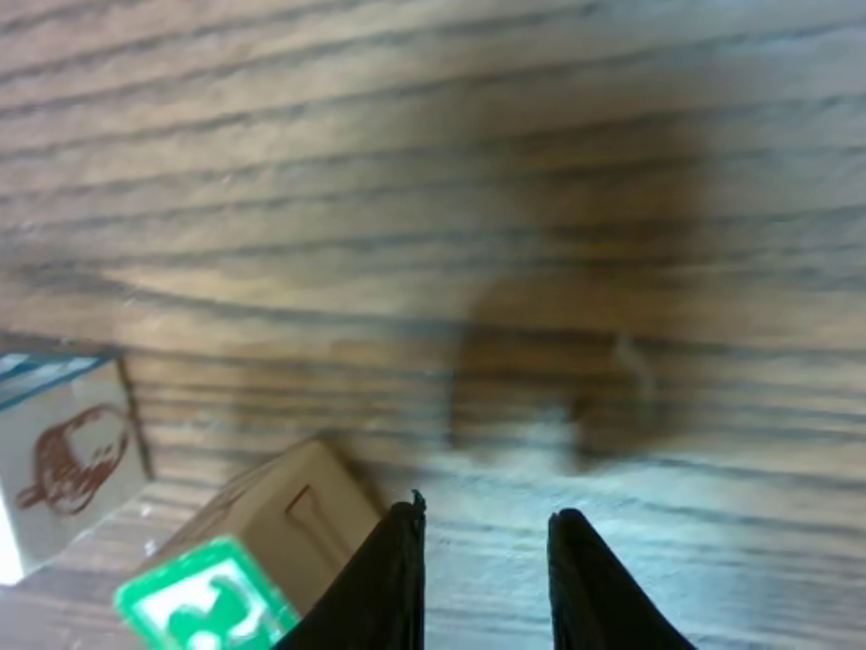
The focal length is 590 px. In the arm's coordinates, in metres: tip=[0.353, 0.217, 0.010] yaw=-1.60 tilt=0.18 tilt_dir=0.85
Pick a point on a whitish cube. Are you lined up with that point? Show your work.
Whitish cube: pixel (38, 464)
Spot straight below the gripper: (513, 480)
Error right in the image ≈ -0.080 m
Error up in the image ≈ 0.008 m
Image right, in the arm's axes = (cos(yaw), sin(yaw)) = (cos(-1.60), sin(-1.60)) = (-0.029, -1.000)
Image up, in the arm's axes = (-sin(yaw), cos(yaw)) = (1.000, -0.029)
Move = error right × image right + error up × image up = -0.080 × (-0.029, -1.000) + 0.008 × (1.000, -0.029) = (0.010, 0.080) m
Goal = tip + move = (0.353, 0.217) + (0.010, 0.080) = (0.363, 0.297) m
Length of the move = √(0.010² + 0.080²) = 0.081 m
Lined up (within 0.02 m)? 0.081 ≥ 0.02, so no
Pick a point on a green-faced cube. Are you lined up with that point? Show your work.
Green-faced cube: pixel (239, 576)
Spot straight below the gripper: (513, 480)
Error right in the image ≈ -0.040 m
Error up in the image ≈ -0.003 m
Image right, in the arm's axes = (cos(yaw), sin(yaw)) = (cos(-1.60), sin(-1.60)) = (-0.029, -1.000)
Image up, in the arm's axes = (-sin(yaw), cos(yaw)) = (1.000, -0.029)
Move = error right × image right + error up × image up = -0.040 × (-0.029, -1.000) + (-0.003) × (1.000, -0.029) = (-0.002, 0.040) m
Goal = tip + move = (0.353, 0.217) + (-0.002, 0.040) = (0.351, 0.257) m
Length of the move = √((-0.002)² + 0.040²) = 0.040 m
Lined up (within 0.02 m)? 0.040 ≥ 0.02, so no
